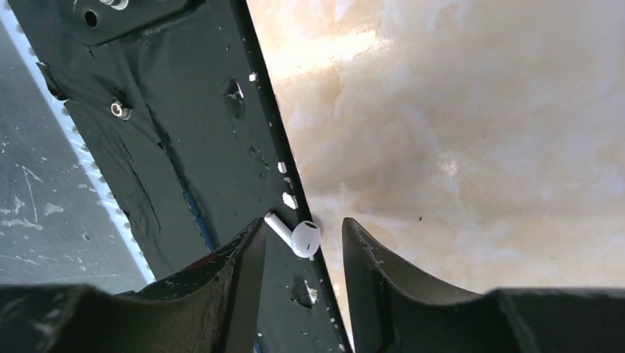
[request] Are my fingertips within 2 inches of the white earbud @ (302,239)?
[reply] yes
